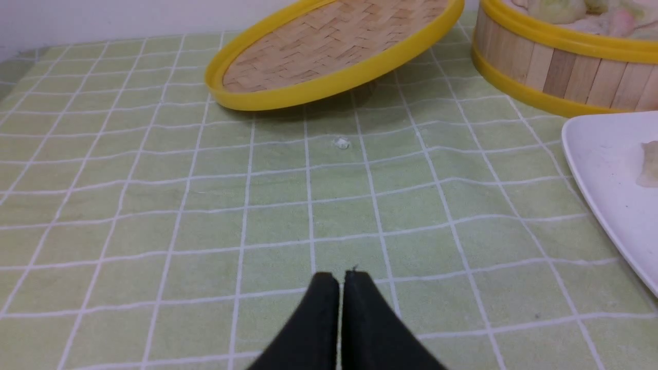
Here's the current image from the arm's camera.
[request] Let me know the depth of the plate @ (606, 175).
[reply] 13.2 in
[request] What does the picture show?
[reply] A dark gripper reaches over a table with a green and white checked cloth, with a basket, a yellow-rimmed woven lid and a white plate around the edges.
[request] Please report the distance between the lens and the spot at (229, 139).
[reply] 16.3 in
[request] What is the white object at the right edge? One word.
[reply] Plate
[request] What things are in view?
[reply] Checked tablecloth, basket, yellow-rimmed woven lid, white plate, gripper
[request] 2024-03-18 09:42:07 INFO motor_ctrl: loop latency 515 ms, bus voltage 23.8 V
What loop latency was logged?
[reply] 515 ms
